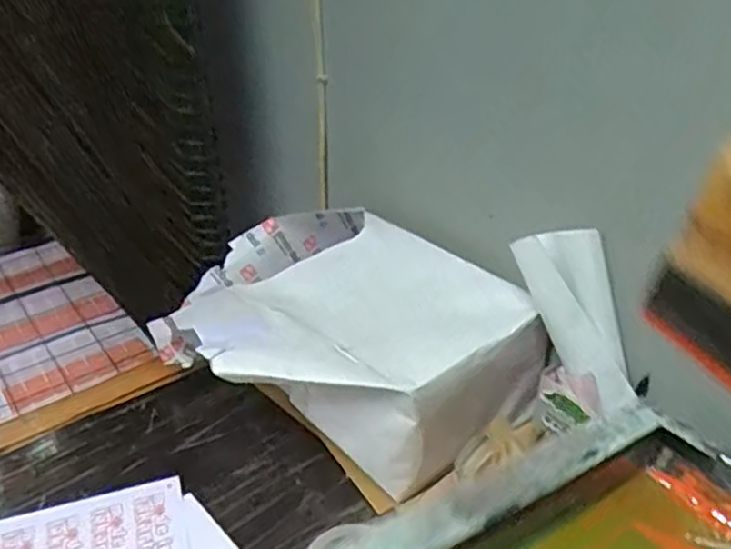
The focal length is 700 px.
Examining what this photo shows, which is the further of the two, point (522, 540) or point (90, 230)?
point (90, 230)

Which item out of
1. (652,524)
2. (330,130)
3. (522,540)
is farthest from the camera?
(330,130)

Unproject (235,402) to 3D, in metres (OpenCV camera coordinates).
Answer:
(-0.164, 0.161, 0.880)

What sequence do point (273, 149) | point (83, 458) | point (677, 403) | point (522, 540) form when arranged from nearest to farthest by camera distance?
1. point (522, 540)
2. point (677, 403)
3. point (83, 458)
4. point (273, 149)

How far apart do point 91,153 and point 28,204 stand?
0.14 metres

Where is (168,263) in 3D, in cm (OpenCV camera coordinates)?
(-33.4, -1.9, 118.2)

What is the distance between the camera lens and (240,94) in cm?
117.9

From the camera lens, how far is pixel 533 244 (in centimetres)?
74.4

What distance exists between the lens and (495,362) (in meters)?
0.74

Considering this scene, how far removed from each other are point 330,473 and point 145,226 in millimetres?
545

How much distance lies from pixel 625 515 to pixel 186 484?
19.37 inches

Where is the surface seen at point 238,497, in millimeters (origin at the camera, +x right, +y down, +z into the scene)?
(-142, 250, 781)

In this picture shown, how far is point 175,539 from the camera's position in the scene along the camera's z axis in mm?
724

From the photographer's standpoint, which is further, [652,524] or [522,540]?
[652,524]

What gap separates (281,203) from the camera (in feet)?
4.12

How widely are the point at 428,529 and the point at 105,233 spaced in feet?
2.86

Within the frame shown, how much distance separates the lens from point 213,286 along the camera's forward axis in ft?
3.08

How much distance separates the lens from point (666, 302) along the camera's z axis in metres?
0.28

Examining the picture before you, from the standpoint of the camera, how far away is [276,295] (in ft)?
2.94

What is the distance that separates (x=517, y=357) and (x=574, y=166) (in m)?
0.48

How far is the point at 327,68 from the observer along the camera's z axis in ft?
3.15

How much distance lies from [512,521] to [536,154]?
77.8cm

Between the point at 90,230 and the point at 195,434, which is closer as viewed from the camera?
the point at 195,434
